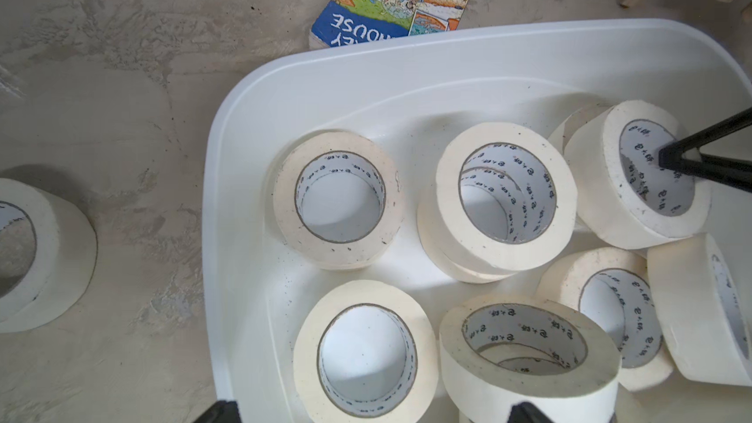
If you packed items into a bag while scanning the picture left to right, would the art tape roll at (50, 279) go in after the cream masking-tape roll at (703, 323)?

no

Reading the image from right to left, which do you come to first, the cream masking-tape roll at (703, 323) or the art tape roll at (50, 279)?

the cream masking-tape roll

